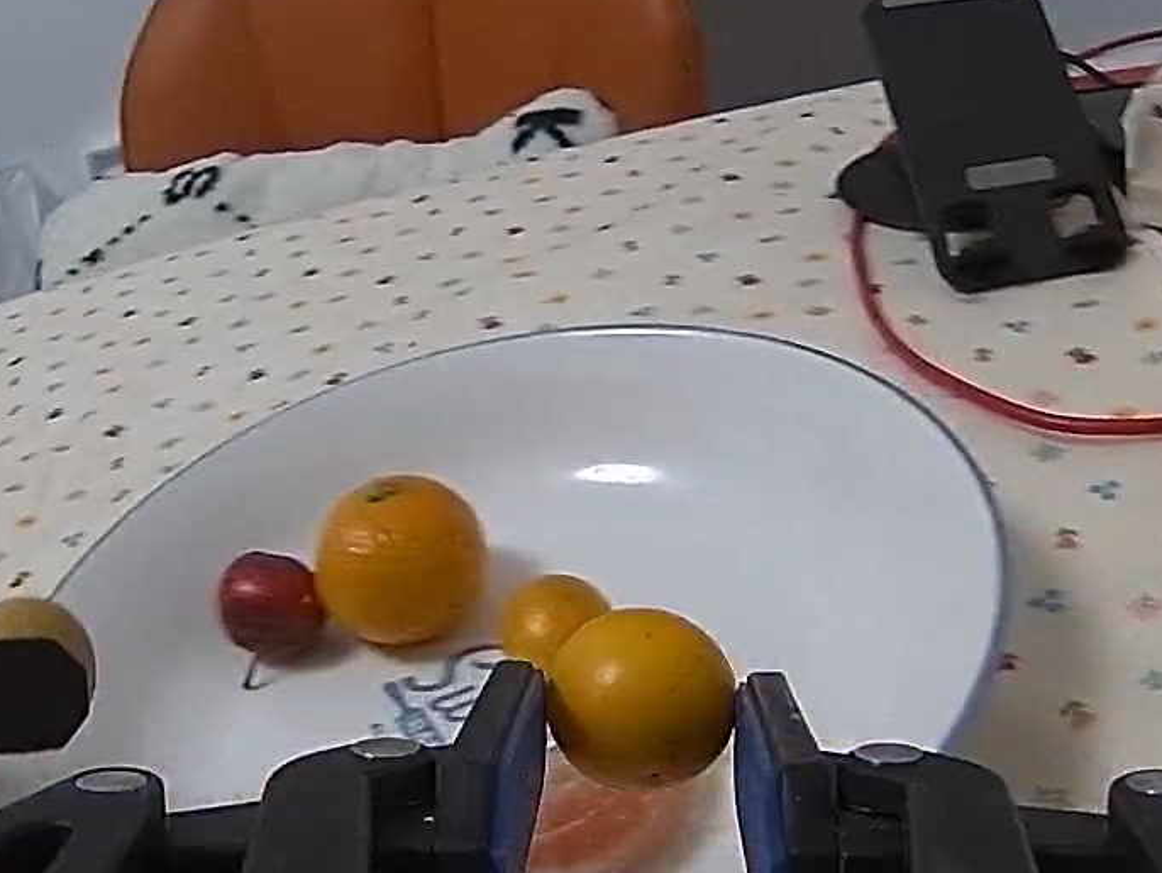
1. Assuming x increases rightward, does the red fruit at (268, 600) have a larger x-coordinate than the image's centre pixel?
no
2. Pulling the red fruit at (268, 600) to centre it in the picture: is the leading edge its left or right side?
right
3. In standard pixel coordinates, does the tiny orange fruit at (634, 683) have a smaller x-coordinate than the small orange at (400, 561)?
no
